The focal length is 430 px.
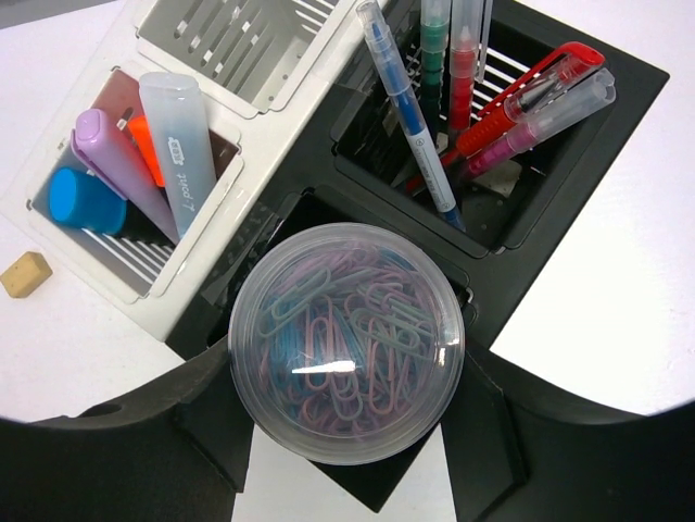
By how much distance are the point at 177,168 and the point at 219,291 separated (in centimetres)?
5.6

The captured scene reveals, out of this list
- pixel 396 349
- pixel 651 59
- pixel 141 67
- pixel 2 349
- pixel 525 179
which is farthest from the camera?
pixel 2 349

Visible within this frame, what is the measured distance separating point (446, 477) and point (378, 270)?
212 mm

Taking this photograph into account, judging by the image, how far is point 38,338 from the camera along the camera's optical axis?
0.33m

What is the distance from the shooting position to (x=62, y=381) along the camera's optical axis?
1.067ft

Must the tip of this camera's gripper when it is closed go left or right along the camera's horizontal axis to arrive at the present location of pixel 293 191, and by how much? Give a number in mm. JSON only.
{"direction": "left", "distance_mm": 21}

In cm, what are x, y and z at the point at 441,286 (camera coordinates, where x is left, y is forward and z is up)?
(-2.3, 11.3, -0.6)

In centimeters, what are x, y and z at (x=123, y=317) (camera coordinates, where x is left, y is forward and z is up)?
(17.4, 32.1, -4.0)

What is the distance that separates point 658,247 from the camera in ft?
0.85

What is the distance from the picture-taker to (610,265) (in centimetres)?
26.4

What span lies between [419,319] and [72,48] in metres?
0.40

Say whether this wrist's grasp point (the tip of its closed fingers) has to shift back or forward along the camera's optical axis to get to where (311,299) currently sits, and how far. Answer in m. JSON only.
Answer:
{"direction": "back", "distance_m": 0.036}

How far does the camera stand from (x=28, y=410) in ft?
1.07

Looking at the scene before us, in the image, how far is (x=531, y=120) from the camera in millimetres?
161

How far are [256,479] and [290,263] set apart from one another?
0.23 meters

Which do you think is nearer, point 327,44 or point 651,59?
point 327,44

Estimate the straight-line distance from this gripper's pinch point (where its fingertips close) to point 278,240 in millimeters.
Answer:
49

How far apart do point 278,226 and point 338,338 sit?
0.07m

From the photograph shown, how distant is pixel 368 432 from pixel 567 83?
131mm

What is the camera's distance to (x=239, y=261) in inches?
6.73

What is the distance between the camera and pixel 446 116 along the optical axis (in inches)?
7.97

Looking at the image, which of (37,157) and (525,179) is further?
(525,179)

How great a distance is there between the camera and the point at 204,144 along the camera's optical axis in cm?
17.5

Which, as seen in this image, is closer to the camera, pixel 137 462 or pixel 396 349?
pixel 137 462

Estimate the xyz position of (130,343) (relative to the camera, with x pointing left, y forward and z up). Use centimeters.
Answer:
(16.6, 31.8, -5.9)

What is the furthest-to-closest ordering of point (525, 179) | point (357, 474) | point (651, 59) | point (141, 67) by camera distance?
point (651, 59) → point (525, 179) → point (141, 67) → point (357, 474)

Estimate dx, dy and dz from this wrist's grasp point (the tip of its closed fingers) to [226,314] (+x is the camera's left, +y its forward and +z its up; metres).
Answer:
(0.049, 0.023, 0.003)
